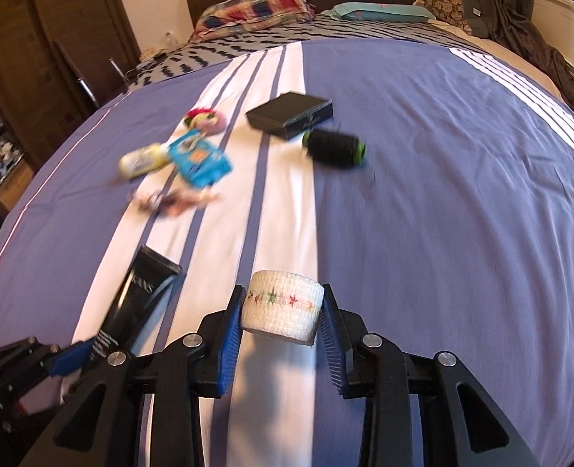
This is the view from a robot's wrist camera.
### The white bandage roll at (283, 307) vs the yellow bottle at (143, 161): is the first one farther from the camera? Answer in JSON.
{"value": false}

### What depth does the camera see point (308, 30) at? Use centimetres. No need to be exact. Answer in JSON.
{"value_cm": 77}

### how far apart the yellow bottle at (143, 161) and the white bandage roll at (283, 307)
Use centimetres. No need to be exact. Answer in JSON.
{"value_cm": 26}

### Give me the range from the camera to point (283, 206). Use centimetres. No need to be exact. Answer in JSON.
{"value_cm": 20}

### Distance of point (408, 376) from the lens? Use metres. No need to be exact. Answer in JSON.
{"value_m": 0.06}

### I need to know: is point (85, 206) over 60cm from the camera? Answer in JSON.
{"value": false}

